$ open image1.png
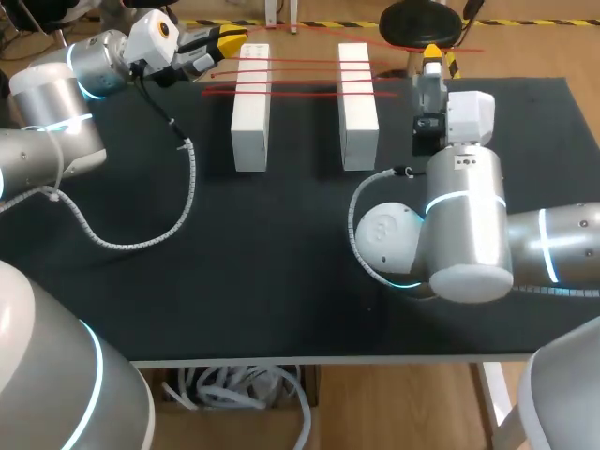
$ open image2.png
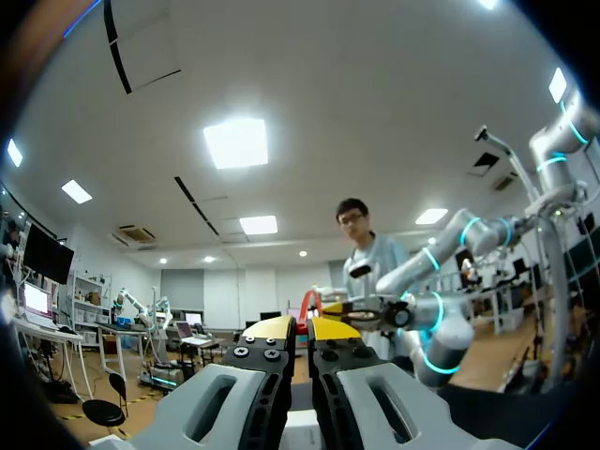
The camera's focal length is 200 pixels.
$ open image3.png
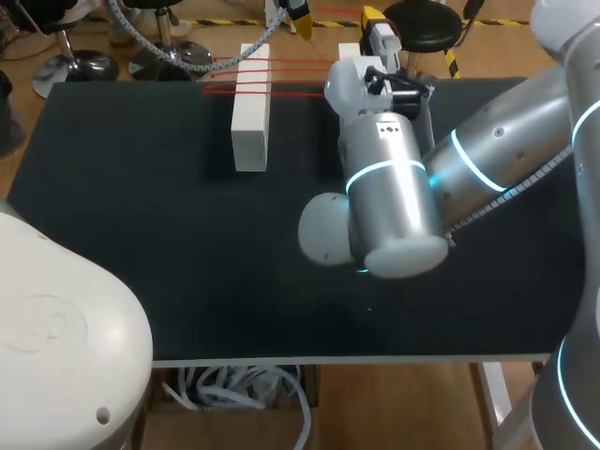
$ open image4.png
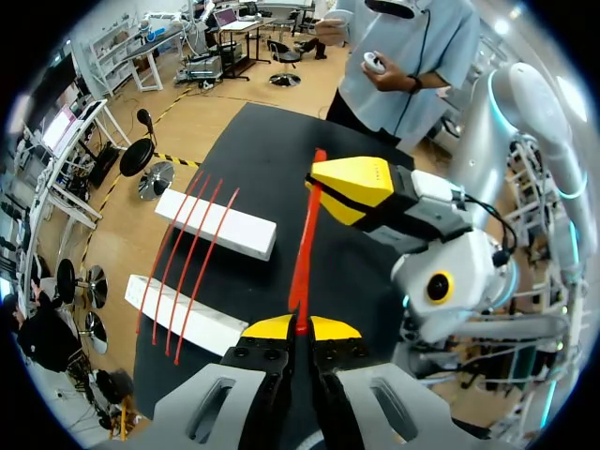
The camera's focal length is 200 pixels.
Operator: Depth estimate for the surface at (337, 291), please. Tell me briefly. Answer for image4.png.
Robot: Close to 0.47 m.
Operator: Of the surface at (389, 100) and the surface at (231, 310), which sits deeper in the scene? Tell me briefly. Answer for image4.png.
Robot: That's the surface at (389, 100).
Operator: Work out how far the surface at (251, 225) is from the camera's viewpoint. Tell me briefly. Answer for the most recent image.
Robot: About 0.38 m.
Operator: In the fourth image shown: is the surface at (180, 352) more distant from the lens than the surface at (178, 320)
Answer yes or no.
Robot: yes
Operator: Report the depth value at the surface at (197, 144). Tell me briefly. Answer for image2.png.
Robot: Roughly 1.65 m from the viewpoint.
